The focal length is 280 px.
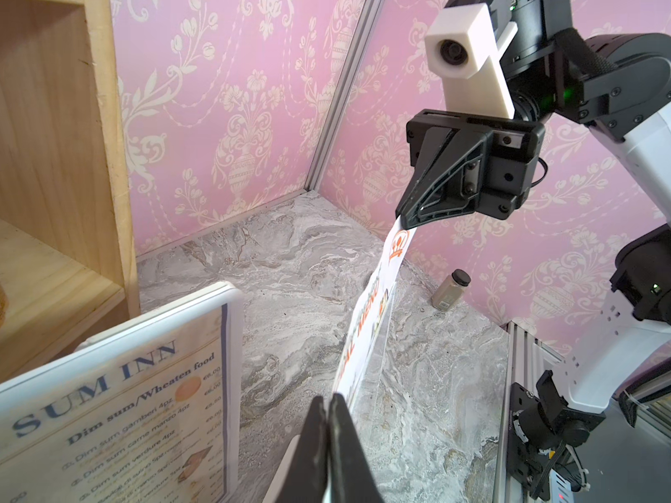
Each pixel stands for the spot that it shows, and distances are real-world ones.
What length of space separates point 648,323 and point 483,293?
0.49 meters

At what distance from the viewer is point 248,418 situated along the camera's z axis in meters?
0.41

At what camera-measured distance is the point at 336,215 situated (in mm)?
899

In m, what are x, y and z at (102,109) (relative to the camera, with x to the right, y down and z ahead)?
(-0.140, -0.080, 0.164)

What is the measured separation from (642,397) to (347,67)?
108.5cm

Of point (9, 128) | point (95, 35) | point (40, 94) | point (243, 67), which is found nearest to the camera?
point (95, 35)

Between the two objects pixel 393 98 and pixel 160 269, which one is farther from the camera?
pixel 393 98

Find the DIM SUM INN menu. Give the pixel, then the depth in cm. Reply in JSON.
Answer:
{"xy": [103, 413], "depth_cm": 15.6}

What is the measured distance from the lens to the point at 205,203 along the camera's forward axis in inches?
24.73

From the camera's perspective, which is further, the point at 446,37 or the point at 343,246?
the point at 343,246

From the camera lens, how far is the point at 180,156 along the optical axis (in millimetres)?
505

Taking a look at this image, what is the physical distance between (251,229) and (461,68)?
0.60m

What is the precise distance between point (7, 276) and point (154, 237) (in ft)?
1.15

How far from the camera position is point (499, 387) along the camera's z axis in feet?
2.06

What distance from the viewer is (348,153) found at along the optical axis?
890 millimetres

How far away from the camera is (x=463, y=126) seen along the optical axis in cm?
22.2

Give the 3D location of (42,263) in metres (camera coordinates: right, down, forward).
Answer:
(-0.260, 0.010, 0.242)

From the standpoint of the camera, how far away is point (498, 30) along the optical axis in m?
0.18
